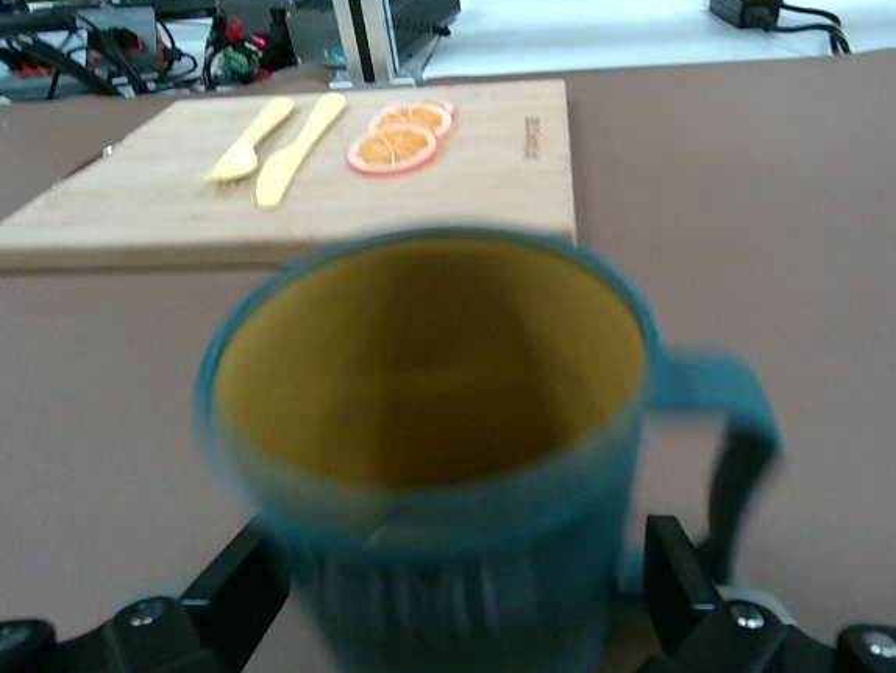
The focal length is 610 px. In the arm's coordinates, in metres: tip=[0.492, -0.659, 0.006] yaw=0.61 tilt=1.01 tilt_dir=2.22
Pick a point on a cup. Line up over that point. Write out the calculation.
Cup: pixel (422, 403)
Going straight down, the gripper lands at: (466, 549)
Error right in the picture ~ -0.007 m
Error up in the picture ~ 0.015 m
Picture right, in the arm's axes = (cos(yaw), sin(yaw)) = (cos(0.61), sin(0.61)) = (0.820, 0.573)
Picture up, in the arm's axes = (-sin(yaw), cos(yaw)) = (-0.573, 0.820)
Move = error right * picture right + error up * picture up = -0.007 * (0.820, 0.573) + 0.015 * (-0.573, 0.820) = (-0.014, 0.008) m
Target = tip + move = (0.492, -0.659) + (-0.014, 0.008) = (0.478, -0.651) m
Length of the move = sqrt((-0.014)**2 + 0.008**2) = 0.016 m
Lined up already (within 0.02 m)? 0.016 < 0.02, so yes
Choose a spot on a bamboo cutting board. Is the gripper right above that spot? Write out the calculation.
Bamboo cutting board: pixel (141, 208)
Going straight down, the gripper lands at: (466, 549)
Error right in the picture ~ -0.199 m
Error up in the picture ~ 0.225 m
Picture right, in the arm's axes = (cos(yaw), sin(yaw)) = (cos(0.61), sin(0.61)) = (0.820, 0.573)
Picture up, in the arm's axes = (-sin(yaw), cos(yaw)) = (-0.573, 0.820)
Move = error right * picture right + error up * picture up = -0.199 * (0.820, 0.573) + 0.225 * (-0.573, 0.820) = (-0.292, 0.070) m
Target = tip + move = (0.492, -0.659) + (-0.292, 0.070) = (0.200, -0.589) m
Length of the move = sqrt((-0.292)**2 + 0.070**2) = 0.300 m
Lined up (within 0.02 m)? 0.300 >= 0.02, so no
